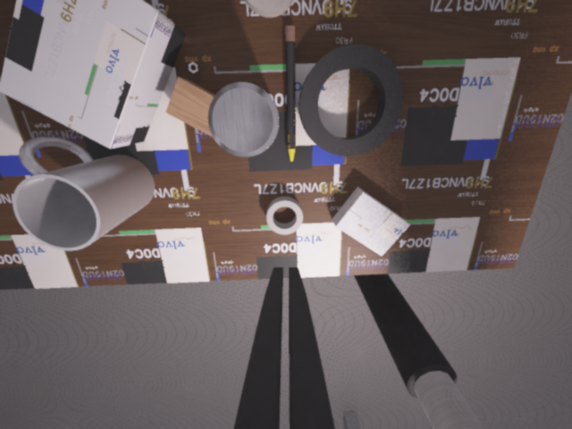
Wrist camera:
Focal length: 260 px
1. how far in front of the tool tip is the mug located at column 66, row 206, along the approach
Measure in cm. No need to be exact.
approx. 18 cm
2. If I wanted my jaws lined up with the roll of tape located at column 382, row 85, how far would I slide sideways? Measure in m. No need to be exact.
right 0.11 m
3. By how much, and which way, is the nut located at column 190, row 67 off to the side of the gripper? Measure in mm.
left 108 mm
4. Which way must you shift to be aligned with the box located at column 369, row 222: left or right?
right
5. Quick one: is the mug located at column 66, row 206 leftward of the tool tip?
yes
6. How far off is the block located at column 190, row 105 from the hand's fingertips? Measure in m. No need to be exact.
approx. 0.24 m
